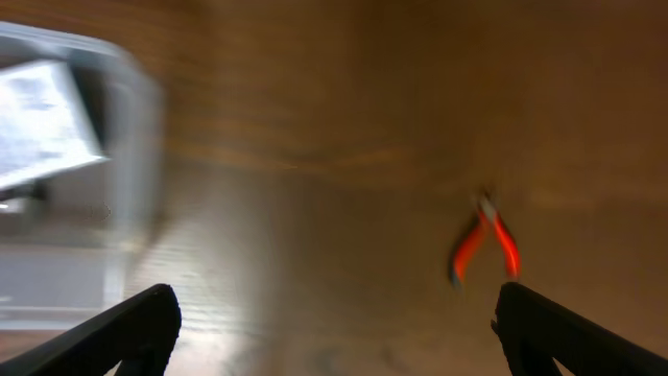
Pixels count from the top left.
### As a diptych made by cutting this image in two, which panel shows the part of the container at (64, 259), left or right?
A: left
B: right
A

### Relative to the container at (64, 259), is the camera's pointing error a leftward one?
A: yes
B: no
B

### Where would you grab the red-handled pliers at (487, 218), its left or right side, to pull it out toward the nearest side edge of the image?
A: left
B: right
B

